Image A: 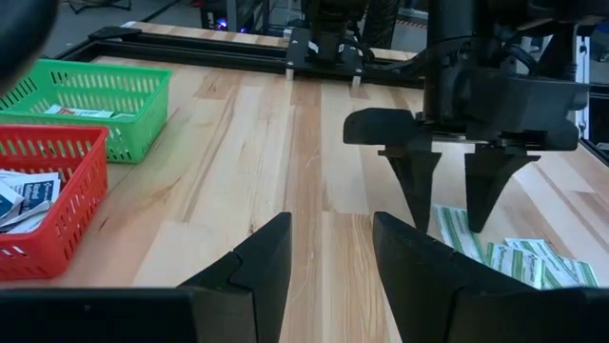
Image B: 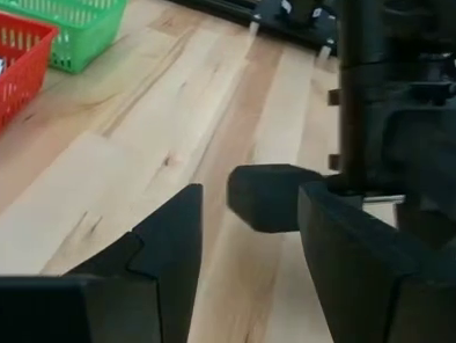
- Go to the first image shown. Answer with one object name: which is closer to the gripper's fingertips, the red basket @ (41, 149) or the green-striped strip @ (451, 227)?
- The green-striped strip
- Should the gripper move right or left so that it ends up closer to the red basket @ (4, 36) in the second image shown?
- Left
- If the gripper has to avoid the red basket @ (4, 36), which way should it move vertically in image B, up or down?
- Down
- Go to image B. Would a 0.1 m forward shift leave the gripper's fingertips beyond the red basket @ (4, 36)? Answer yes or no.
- No
